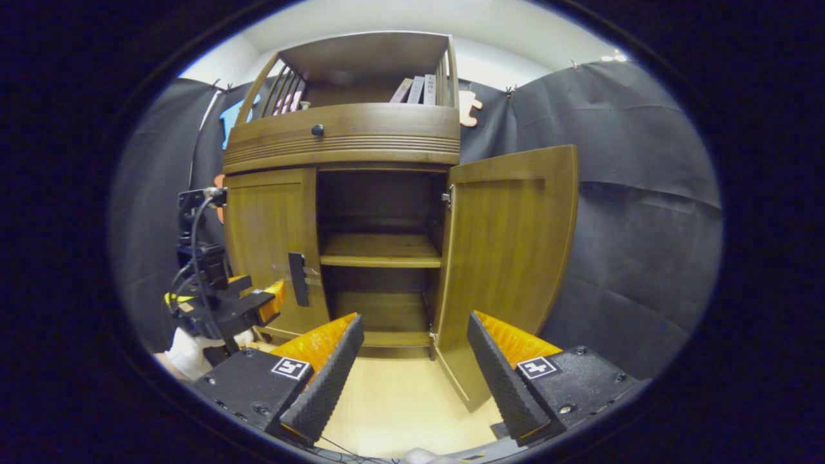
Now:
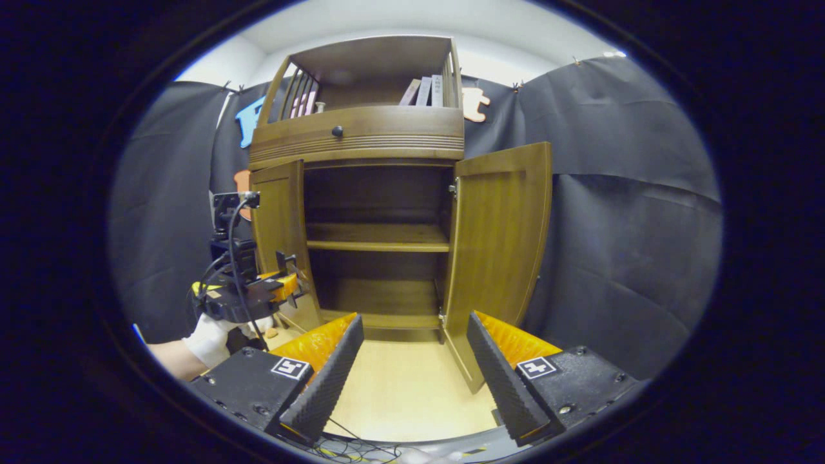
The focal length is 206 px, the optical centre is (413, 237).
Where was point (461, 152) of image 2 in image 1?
[456, 156]
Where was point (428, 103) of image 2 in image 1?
[420, 103]
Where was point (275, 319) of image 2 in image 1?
[255, 333]
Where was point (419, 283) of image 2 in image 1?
[407, 296]
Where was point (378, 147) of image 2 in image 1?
[363, 148]
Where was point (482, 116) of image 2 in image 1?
[474, 120]
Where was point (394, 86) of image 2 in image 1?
[383, 87]
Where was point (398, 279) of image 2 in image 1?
[384, 291]
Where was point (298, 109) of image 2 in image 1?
[281, 109]
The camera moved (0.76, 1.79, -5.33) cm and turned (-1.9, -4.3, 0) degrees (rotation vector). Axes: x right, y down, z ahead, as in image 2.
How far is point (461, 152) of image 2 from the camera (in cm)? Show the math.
In image 1: (456, 156)
Lens distortion: too large to triangulate
Depth: about 41.9 cm
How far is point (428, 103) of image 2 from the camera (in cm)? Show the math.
In image 1: (420, 103)
Lens distortion: too large to triangulate
Depth: about 59.9 cm
